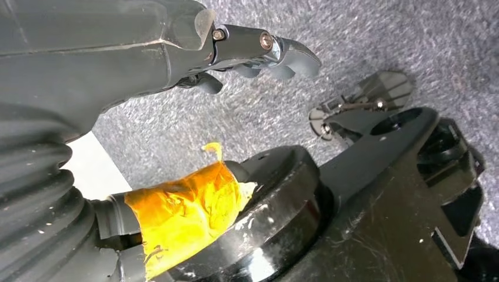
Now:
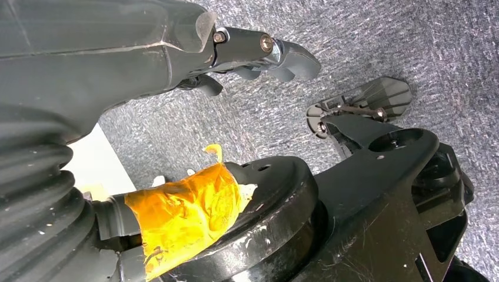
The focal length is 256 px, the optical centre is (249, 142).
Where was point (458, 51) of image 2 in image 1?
[451, 35]
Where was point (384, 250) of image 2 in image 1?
[396, 225]
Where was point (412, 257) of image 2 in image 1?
[427, 231]
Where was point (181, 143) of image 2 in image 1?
[189, 163]
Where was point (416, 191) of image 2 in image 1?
[424, 170]
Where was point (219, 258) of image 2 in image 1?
[223, 242]
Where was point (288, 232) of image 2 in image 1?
[290, 210]
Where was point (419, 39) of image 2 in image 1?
[410, 30]
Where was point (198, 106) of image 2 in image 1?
[201, 124]
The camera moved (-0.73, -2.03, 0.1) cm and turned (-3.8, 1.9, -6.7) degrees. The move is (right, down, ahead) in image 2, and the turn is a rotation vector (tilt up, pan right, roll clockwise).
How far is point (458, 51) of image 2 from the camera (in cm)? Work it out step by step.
Match in image 1: (451, 35)
Lens distortion: small
Corrected for the turn = (451, 35) rotated by (3.8, -1.9, 6.7) degrees = (455, 42)
Parallax in y = 42 − 51 = -9 px, too small to triangulate
Depth ≈ 57.9 cm
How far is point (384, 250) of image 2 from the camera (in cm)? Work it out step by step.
Match in image 1: (396, 225)
Lens distortion: small
Corrected for the turn = (396, 225) rotated by (3.8, -1.9, 6.7) degrees = (373, 221)
Parallax in y = 221 − 250 = -29 px
Pixels from centre = 221 − 142 = 79 px
Depth = (focal length × move down − pixels from centre × move ahead) / parallax = (256 × (-2.03) − 79 × 0.1) / (-29) = (-519.68 − 7.9) / (-29) = -527.58 / (-29) = 18.2 cm
